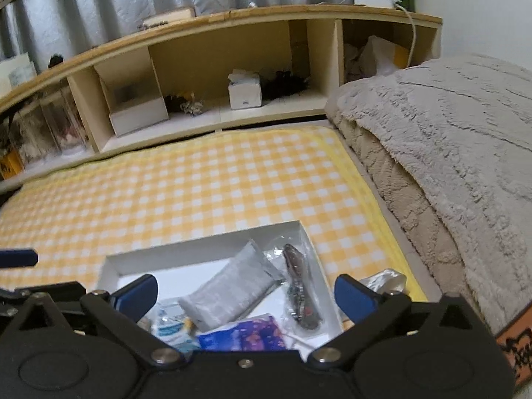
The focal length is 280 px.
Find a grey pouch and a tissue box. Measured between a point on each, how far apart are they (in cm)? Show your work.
Grey pouch: pixel (233, 293), depth ≈ 34.7 cm
Tissue box: pixel (245, 84), depth ≈ 70.5 cm
Offset across the image ≈ 45.2 cm
Depth offset = 70.5 - 34.7 = 35.8 cm
Total distance = √(offset across the image² + depth offset²) = √(45.2² + 35.8²) = 57.7 cm
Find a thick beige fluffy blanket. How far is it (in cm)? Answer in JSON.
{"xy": [459, 121], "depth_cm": 30.3}
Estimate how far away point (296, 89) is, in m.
0.817
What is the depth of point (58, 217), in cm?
54.7
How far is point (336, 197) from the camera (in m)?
0.488
